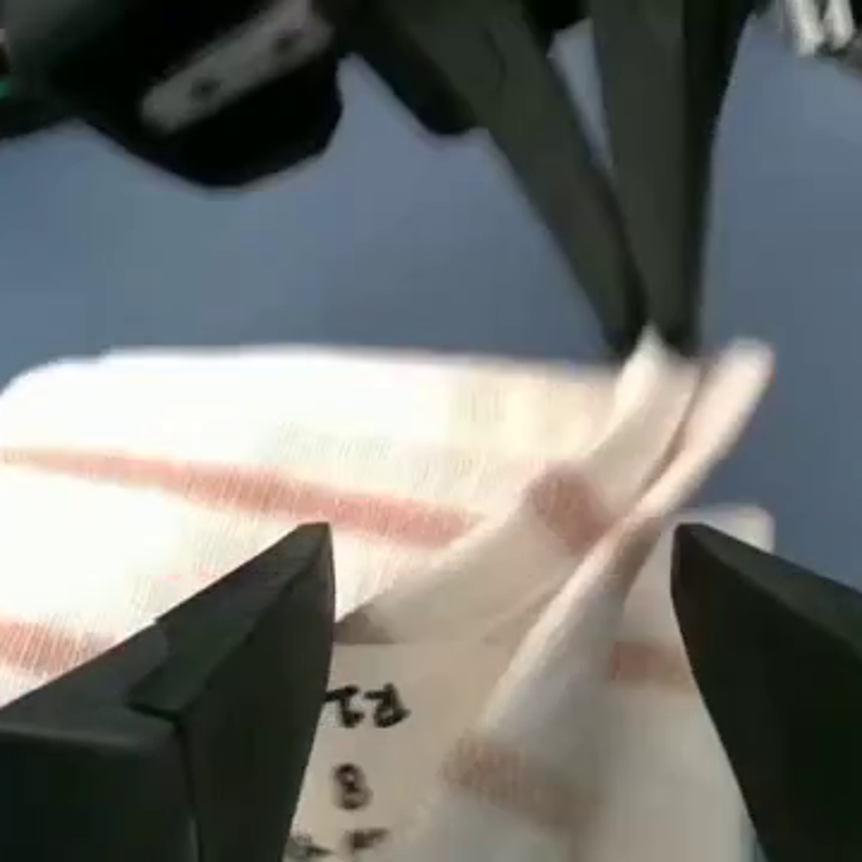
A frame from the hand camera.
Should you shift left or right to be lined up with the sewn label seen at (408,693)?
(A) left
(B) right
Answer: A
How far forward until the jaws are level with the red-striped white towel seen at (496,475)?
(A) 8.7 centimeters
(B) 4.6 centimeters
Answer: B
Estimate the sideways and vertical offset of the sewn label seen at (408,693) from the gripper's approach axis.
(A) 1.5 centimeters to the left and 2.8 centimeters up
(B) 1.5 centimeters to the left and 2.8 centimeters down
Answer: B
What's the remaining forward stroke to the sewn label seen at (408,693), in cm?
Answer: 1.0 centimeters
